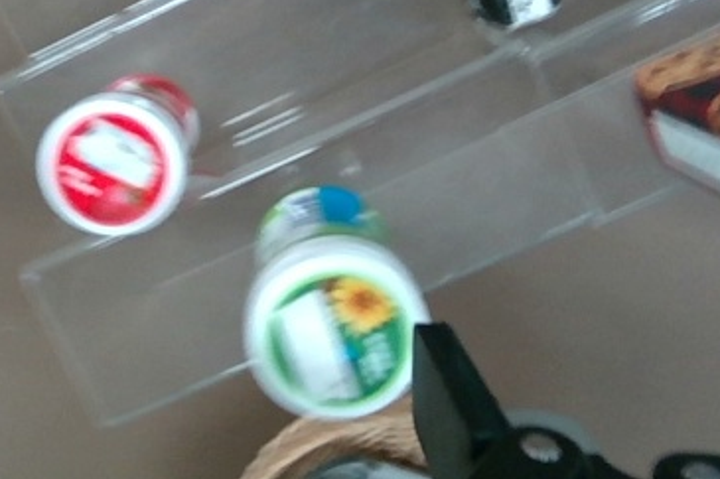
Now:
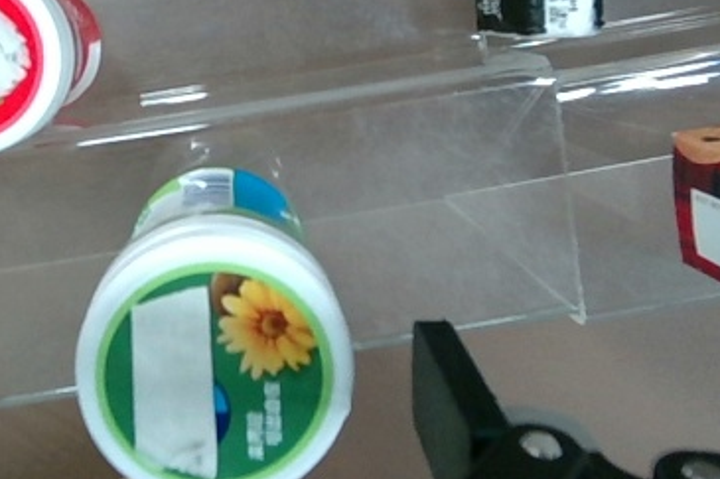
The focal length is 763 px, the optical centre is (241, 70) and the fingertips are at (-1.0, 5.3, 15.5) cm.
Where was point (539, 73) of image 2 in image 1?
[519, 56]
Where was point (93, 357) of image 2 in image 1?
[261, 347]
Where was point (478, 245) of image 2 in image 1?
[510, 189]
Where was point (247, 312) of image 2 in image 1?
[349, 296]
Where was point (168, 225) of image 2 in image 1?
[285, 252]
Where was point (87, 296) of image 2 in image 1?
[238, 300]
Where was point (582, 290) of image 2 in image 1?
[596, 199]
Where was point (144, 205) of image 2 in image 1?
[261, 224]
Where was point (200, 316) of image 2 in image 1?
[321, 307]
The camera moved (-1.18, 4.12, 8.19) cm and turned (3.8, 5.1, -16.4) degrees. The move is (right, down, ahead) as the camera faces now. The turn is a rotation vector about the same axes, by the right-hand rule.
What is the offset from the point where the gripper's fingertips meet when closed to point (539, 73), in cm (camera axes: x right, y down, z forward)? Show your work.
In image 1: (519, 56)
Lens distortion: small
Corrected for the turn = (519, 56) rotated by (-3.8, -5.1, 16.4) degrees = (432, 173)
Disparity in x = 432 - 539 = -107 px
Pixels from centre = 432 - 241 = 191 px
Depth = (focal length × move right - pixels from centre × move ahead) / disparity = (763 × (-1.18) - 191 × 8.19) / (-107) = (-900.34 - 1564.29) / (-107) = -2464.63 / (-107) = 23.0 cm
Right of the camera = (x - centre x) × depth / focal length = (539 - 241) × 23.0 / 763 = 9.0 cm
Down from the camera = (y - centre y) × depth / focal length = (73 - 70) × 23.0 / 763 = 0.1 cm
Offset = (right, down, depth) - fingertips = (9.0, 0.1, 23.0) - (-1.0, 5.3, 15.5) = (10.0, -5.2, 7.5) cm
Between the fingers? no
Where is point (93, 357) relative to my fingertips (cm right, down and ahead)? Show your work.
In image 1: (261, 347)
Lens distortion: small
Corrected for the turn = (261, 347) rotated by (-3.8, -5.1, 16.4) degrees = (104, 391)
Disparity in y = 391 - 357 = 34 px
Pixels from centre = 391 - 70 = 321 px
Depth = (focal length × move down - pixels from centre × move ahead) / disparity = (763 × 4.12 - 321 × 8.19) / 34 = (3143.56 - 2628.99) / 34 = 514.57 / 34 = 15.1 cm
Right of the camera = (x - centre x) × depth / focal length = (93 - 241) × 15.1 / 763 = -2.9 cm
Down from the camera = (y - centre y) × depth / focal length = (357 - 70) × 15.1 / 763 = 5.7 cm
Offset = (right, down, depth) - fingertips = (-2.9, 5.7, 15.1) - (-1.0, 5.3, 15.5) = (-1.9, 0.4, -0.4) cm
Between the fingers? yes
